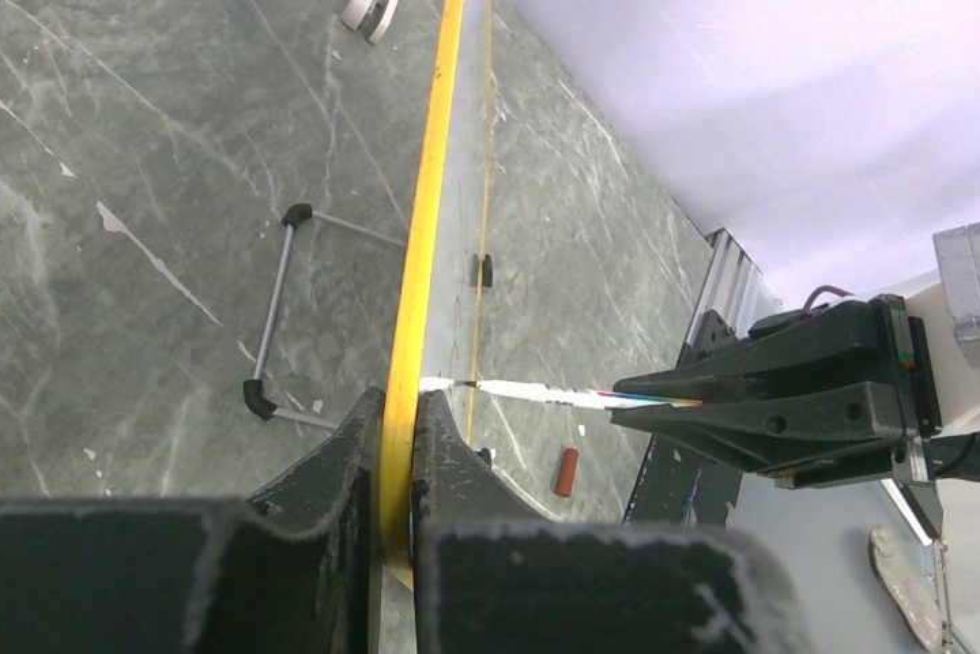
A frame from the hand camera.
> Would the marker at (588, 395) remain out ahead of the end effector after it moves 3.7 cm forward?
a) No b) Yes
b)
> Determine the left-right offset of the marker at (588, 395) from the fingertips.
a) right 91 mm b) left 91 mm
a)
